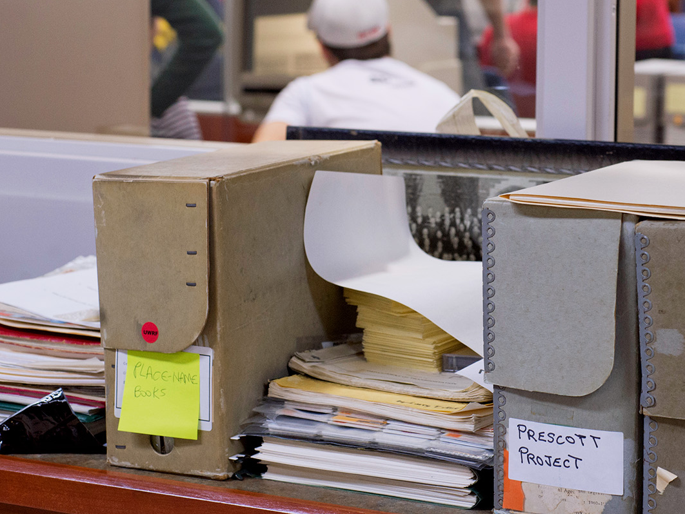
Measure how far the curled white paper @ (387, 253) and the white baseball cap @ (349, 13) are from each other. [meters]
Around 1.68 m.
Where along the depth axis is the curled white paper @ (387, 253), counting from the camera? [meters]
Maybe 1.65 m.
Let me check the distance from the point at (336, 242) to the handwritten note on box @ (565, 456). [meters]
Straight line: 0.35 m.
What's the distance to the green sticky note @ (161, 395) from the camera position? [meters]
The camera is 1.45 m from the green sticky note @ (161, 395).
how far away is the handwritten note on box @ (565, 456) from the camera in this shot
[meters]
Close to 1.35 m.
